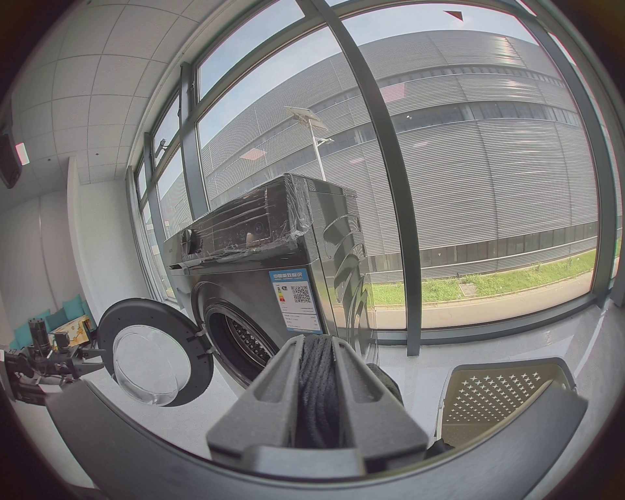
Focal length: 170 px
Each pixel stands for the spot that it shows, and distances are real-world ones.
(1) Based on this photo, what's the distance between the point at x=314, y=98 and the point at x=219, y=152? Tell me briefly.
Solution: ~896 mm
(2) distance camera the point at x=314, y=98
Tell me briefly.
Solution: Around 747 mm.
(3) In the actual world, the point at x=372, y=257 is how far from the point at x=245, y=123? Tell me briefly.
Solution: Around 1249 mm.
(4) How far away does the point at x=245, y=123 sit from the point where this was shot? Answer in a sentence.
Solution: I'd estimate 1002 mm.
(5) Has the point at x=164, y=218 got more than 3000 mm of space between it and the camera?
Solution: no
(6) The point at x=185, y=155 is further than the point at x=372, y=257 by how much? Tell me briefly.
Solution: 350 mm farther.
(7) checking depth order, the point at x=207, y=249 or the point at x=219, y=152 nearer the camera? Answer in a sentence.
Solution: The point at x=207, y=249 is closer to the camera.
